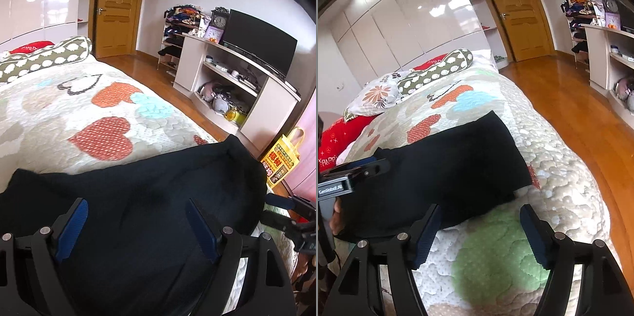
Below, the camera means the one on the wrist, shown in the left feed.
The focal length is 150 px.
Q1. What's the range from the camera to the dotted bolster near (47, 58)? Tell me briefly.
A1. Looks like 340 millimetres.

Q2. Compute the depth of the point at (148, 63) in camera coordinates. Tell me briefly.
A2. Looks like 2124 millimetres.

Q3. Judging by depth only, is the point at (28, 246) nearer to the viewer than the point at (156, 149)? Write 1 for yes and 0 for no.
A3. 1

